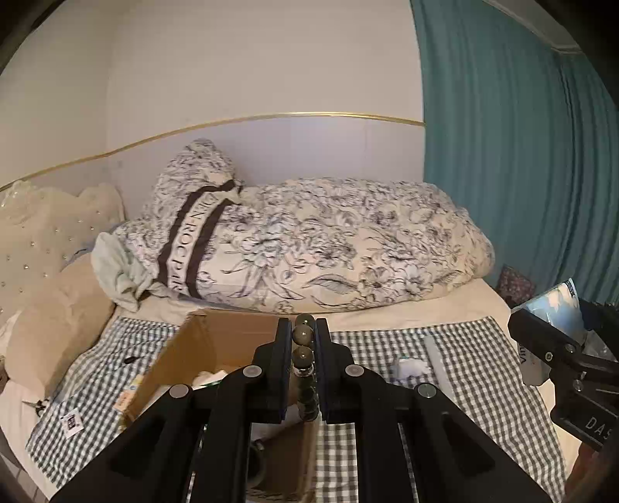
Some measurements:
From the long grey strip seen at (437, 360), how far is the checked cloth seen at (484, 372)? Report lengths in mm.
123 millimeters
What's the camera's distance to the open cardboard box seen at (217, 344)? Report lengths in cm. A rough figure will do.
43 centimeters
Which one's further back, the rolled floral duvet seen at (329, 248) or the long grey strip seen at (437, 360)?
the rolled floral duvet
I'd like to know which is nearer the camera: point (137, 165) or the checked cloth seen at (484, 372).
the checked cloth seen at (484, 372)
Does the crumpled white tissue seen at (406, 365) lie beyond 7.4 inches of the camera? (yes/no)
yes
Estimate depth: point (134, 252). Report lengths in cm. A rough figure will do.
59 centimeters
